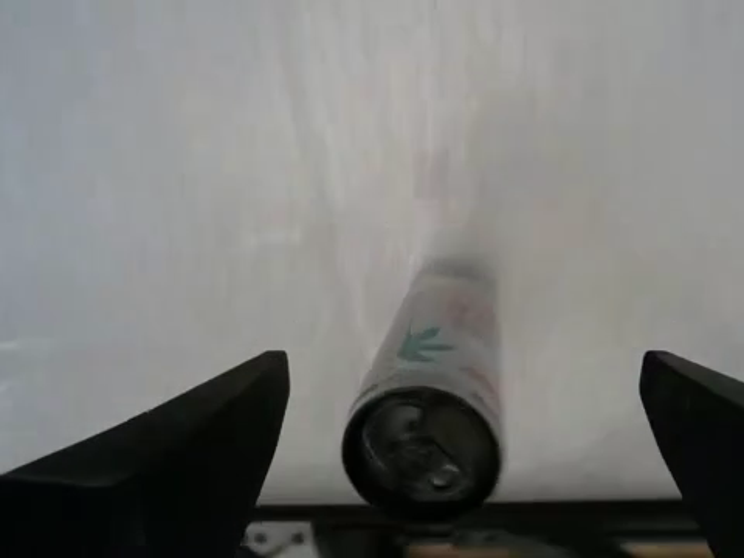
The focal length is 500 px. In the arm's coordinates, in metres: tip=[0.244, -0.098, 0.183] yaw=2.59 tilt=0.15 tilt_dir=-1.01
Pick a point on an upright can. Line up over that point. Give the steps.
Upright can: pixel (427, 403)
Where the gripper would land: (478, 224)
Gap right in the image ≈ -0.012 m
Gap up in the image ≈ -0.031 m
Image right, in the arm's axes = (cos(yaw), sin(yaw)) = (cos(2.59), sin(2.59)) = (-0.852, 0.524)
Image up, in the arm's axes = (-sin(yaw), cos(yaw)) = (-0.524, -0.852)
Move = gap right × image right + gap up × image up = -0.012 × (-0.852, 0.524) + (-0.031) × (-0.524, -0.852) = (0.026, 0.020) m
New position = tip + move = (0.244, -0.098) + (0.026, 0.020) = (0.270, -0.078) m
Length of the move = √(0.026² + 0.020²) = 0.033 m
Already lined up (within 0.02 m)? 0.033 ≥ 0.02, so no
